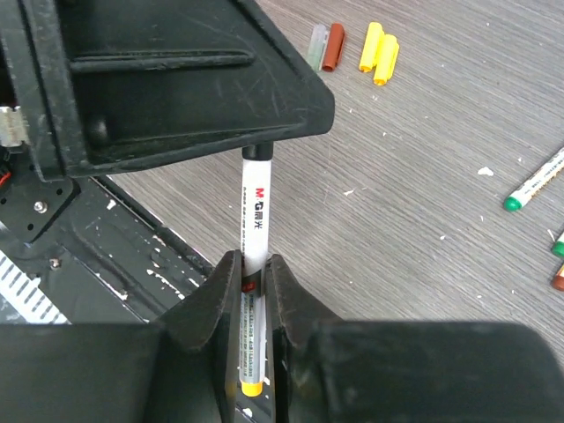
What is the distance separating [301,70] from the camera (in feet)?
0.370

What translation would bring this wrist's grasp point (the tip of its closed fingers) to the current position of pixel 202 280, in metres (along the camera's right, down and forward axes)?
(-0.053, 0.037, 0.159)

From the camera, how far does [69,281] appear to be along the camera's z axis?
12.46 inches

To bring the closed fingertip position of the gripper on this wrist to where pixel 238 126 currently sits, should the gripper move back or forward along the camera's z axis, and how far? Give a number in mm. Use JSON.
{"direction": "back", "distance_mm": 37}

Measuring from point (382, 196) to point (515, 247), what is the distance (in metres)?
0.103

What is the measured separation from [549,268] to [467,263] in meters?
0.056

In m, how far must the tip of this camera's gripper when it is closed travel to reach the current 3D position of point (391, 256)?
0.178

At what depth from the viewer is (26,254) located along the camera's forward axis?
1.068ft

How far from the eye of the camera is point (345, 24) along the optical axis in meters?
0.346

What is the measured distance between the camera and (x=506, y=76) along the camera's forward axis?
0.320 metres

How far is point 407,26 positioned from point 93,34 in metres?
0.318

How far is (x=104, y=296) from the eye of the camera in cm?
31.1

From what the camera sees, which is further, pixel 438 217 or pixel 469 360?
pixel 438 217

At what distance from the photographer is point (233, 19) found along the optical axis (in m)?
0.100

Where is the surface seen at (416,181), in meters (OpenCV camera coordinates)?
(0.106, -0.024, 0.309)

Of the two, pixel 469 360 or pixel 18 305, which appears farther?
pixel 18 305

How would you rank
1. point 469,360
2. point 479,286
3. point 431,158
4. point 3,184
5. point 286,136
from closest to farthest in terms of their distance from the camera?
1. point 469,360
2. point 286,136
3. point 479,286
4. point 431,158
5. point 3,184

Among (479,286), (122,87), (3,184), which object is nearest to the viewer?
(122,87)

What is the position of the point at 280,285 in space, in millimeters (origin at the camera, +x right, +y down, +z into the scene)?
(0, 20, 105)

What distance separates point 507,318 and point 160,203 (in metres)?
0.285

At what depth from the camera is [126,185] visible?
1.094 ft

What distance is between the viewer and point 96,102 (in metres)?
0.091

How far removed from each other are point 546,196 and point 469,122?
0.080 meters

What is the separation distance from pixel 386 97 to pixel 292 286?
26.4 cm

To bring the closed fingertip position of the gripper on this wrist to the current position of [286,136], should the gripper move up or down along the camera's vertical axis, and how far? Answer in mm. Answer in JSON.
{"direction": "up", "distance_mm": 43}

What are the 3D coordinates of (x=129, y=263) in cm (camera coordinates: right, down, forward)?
(-12.9, 4.5, 31.6)

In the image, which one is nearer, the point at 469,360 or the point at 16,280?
the point at 469,360
